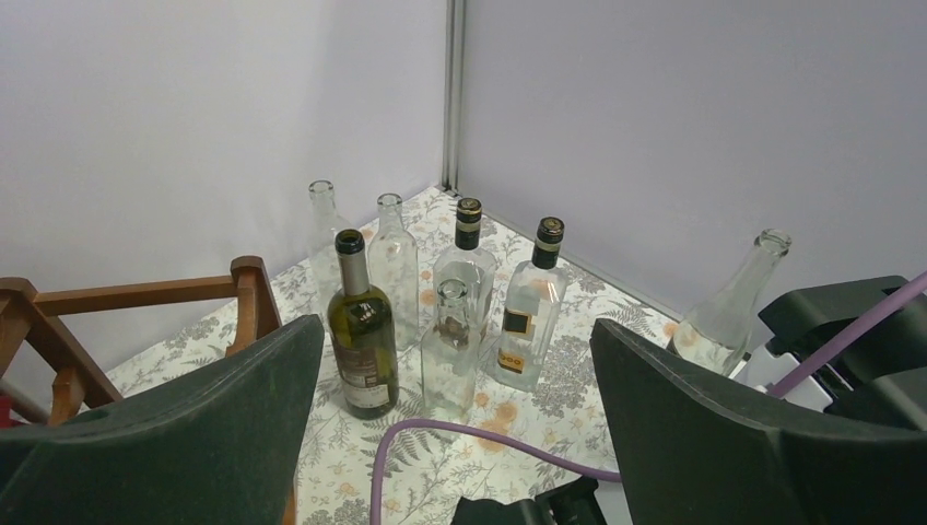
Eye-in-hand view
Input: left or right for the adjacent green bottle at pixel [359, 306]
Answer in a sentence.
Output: For the adjacent green bottle at pixel [359, 306], it's left.
